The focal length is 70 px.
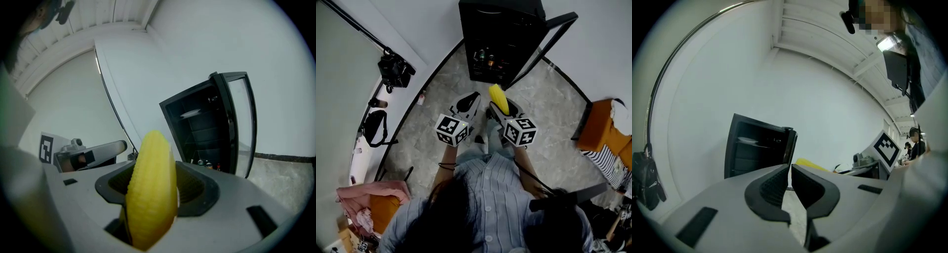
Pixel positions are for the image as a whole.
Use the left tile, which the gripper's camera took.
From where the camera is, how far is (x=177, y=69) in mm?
825

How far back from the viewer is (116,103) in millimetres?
748

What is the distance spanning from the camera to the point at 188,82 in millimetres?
821

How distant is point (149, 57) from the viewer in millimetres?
888

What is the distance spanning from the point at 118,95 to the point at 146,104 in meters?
0.35

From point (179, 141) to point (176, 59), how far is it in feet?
3.28

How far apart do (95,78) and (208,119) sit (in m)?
1.55

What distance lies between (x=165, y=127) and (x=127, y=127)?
471 millimetres

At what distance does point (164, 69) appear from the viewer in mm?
951

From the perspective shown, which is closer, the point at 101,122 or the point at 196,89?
the point at 196,89

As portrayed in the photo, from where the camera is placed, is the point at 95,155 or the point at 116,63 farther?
the point at 116,63

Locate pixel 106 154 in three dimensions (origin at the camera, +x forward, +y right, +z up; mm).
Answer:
(106, -87, -49)

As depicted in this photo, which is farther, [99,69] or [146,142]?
[99,69]

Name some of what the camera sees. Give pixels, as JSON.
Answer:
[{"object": "corn", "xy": [150, 198]}]

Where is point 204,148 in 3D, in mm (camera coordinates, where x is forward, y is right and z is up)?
(740, 513, -257)

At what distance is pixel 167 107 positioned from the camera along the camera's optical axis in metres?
0.51

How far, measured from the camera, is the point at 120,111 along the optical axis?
76.6 cm

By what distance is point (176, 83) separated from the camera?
3.245ft
